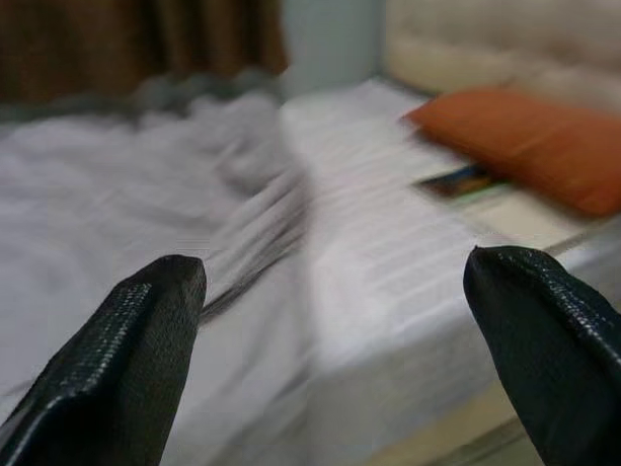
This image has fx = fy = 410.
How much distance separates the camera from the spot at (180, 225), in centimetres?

Close to 67.7 centimetres.

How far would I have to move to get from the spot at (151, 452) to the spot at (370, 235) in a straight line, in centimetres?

59.8 centimetres

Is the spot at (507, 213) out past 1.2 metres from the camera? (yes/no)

no

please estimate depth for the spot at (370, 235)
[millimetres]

About 656 millimetres.

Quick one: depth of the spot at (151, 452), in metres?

I'd say 0.071 metres.

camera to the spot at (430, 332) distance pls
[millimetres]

Looks like 523 millimetres.

